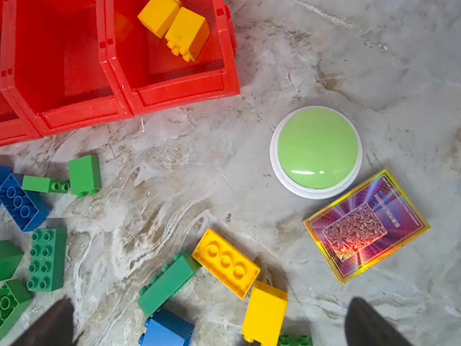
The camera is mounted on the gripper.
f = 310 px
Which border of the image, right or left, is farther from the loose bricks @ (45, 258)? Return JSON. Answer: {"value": "right"}
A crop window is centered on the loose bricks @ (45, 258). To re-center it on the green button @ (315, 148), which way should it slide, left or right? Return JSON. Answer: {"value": "right"}
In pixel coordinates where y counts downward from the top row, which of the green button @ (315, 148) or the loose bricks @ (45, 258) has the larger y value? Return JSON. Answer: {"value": "the loose bricks"}
